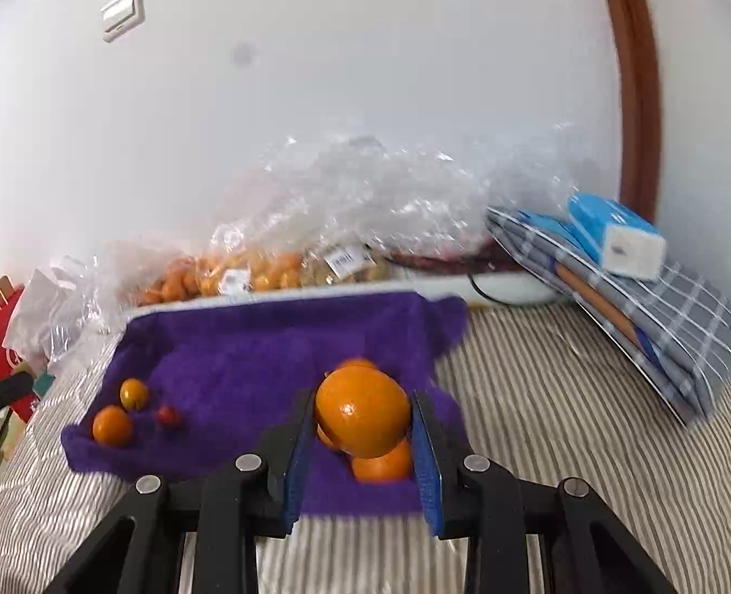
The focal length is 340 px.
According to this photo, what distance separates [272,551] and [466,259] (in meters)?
0.34

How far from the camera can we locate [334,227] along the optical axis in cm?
43.5

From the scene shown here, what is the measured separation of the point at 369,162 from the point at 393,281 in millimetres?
184

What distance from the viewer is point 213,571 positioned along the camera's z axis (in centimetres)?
4.0

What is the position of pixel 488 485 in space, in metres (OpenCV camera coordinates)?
(0.029, 0.044, 0.067)

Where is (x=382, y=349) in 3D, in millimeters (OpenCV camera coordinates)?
(16, 48, 306)

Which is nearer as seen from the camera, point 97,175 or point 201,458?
point 201,458

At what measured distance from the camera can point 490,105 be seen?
1.322 feet

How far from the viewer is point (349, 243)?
0.42 metres

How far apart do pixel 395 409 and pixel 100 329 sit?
42.2 centimetres

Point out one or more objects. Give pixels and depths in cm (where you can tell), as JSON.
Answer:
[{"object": "towel", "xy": [257, 357], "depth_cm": 33.0}, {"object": "orange", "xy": [362, 412], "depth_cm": 10.0}, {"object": "striped bed", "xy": [574, 434], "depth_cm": 20.7}, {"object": "folded cloth", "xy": [656, 319]}, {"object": "box", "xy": [618, 237], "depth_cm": 28.1}]

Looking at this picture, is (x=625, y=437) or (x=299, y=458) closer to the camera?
(x=299, y=458)

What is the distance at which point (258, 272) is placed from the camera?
16.77 inches

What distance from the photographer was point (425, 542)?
16.6cm

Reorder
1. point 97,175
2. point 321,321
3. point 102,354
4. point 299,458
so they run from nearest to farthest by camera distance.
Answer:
1. point 299,458
2. point 321,321
3. point 102,354
4. point 97,175

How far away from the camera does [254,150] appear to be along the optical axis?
0.44 metres

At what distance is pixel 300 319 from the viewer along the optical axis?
1.162ft

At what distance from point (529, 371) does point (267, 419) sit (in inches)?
9.19
